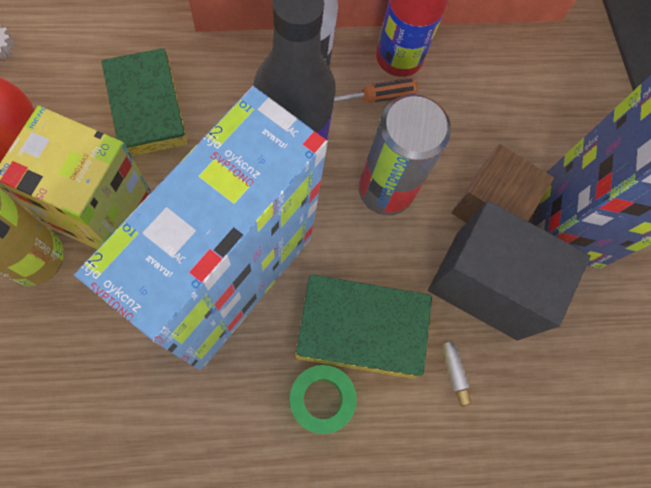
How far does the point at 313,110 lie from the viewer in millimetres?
428

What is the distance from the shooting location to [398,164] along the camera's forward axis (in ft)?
1.492

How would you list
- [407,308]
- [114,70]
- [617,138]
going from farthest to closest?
1. [114,70]
2. [407,308]
3. [617,138]

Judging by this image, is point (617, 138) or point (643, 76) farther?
point (643, 76)

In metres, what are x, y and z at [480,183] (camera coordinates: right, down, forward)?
(0.133, -0.052, 0.522)

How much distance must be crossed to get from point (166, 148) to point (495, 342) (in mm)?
348

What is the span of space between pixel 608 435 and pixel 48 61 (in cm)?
61.7

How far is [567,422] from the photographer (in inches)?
20.68

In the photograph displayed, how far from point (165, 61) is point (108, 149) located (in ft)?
0.546

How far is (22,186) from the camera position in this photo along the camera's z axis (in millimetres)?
424

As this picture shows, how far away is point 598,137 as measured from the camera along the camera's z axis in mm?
468

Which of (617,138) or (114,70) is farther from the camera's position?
(114,70)

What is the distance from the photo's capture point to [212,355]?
0.514 m

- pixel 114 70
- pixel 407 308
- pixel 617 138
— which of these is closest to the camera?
pixel 617 138

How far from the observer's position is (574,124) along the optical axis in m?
0.608

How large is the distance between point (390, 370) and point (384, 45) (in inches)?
11.97

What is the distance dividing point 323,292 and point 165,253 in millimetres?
198

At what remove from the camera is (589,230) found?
489 mm

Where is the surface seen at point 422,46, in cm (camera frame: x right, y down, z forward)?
(9.0, -18.2, 56.4)

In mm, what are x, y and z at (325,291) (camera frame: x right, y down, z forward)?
(0, 40, 508)

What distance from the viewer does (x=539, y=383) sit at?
1.748 ft

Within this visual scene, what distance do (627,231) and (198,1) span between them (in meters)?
0.423
